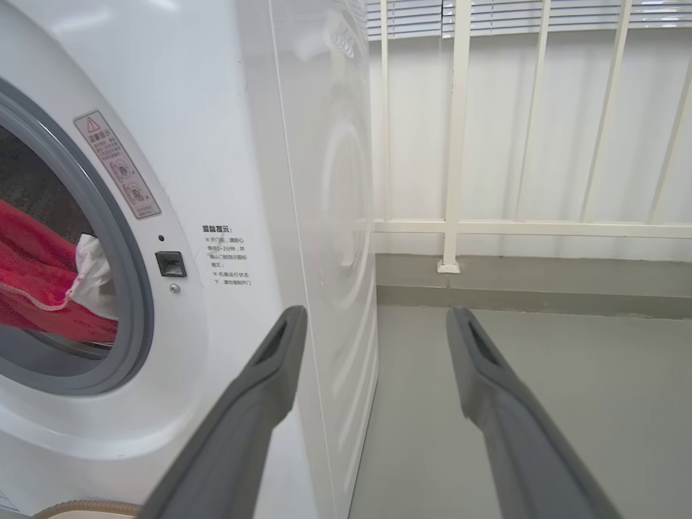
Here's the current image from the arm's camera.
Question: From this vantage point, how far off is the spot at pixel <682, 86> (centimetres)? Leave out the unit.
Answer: 91.6

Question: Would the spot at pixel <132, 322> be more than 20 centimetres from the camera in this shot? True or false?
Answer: True.

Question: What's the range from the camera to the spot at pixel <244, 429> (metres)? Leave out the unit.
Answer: 0.068

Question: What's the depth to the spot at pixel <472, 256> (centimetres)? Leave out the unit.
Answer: 129.7

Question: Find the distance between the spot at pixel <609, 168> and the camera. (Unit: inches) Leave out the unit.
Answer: 40.5

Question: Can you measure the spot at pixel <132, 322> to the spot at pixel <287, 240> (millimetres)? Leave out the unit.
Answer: 175

